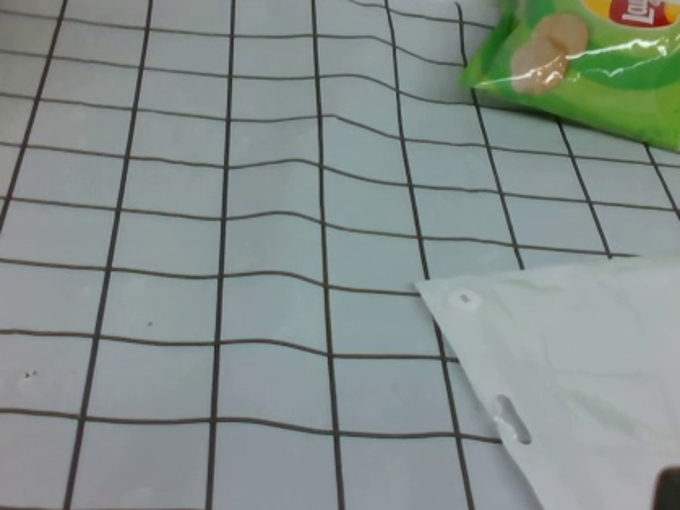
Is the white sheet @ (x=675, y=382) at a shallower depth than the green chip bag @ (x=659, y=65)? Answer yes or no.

Yes.

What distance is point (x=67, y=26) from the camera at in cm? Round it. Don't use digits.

Sixty centimetres.

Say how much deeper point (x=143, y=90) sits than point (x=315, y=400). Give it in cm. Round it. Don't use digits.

Fifteen centimetres.

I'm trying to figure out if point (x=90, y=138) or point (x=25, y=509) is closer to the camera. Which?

Point (x=25, y=509).

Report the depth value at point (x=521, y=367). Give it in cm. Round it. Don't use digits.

Forty-five centimetres.

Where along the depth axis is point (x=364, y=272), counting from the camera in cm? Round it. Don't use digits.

Forty-nine centimetres.

